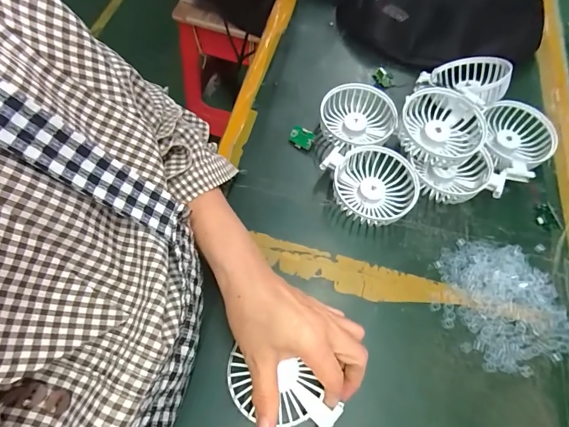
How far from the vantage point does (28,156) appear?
7.05 inches

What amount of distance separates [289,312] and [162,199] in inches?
4.97

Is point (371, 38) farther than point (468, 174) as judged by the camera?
Yes

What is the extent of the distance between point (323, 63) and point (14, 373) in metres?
0.496

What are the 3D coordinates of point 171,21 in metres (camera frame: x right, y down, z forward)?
(-0.788, -1.330, 2.372)

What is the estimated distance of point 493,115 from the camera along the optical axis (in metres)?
0.431

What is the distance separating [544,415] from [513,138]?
29.5 cm

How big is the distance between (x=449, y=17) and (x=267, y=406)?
1.745 ft

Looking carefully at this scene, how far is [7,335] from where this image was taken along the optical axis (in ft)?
0.544

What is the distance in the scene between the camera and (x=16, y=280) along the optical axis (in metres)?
0.170

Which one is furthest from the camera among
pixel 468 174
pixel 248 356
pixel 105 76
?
pixel 468 174

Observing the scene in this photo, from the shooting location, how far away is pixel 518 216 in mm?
385

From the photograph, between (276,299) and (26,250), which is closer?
(26,250)

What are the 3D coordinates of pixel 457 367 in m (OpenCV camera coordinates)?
(0.161, 0.143, 0.317)

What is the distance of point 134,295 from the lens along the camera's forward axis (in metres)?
0.220

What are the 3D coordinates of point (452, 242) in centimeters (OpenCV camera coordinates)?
(18.1, 3.1, 36.8)

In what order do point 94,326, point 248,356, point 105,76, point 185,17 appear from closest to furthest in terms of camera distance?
point 94,326
point 105,76
point 248,356
point 185,17

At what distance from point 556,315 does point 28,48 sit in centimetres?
47.3

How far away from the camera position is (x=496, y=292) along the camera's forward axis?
33.6 cm

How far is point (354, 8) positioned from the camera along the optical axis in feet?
1.684

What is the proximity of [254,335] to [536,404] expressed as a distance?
261 millimetres

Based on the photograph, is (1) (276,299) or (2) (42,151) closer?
(2) (42,151)

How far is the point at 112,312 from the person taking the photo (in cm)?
20.9
